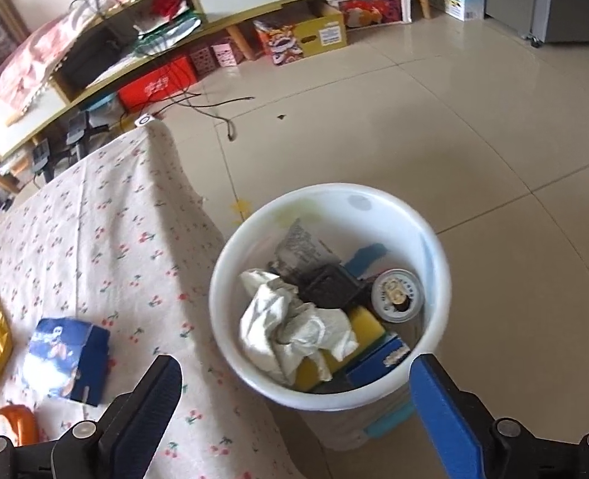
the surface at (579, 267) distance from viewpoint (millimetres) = 495
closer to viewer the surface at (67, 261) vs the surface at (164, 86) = surface at (67, 261)
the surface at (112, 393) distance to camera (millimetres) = 224
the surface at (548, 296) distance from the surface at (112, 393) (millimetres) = 657
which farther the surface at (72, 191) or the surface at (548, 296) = surface at (548, 296)
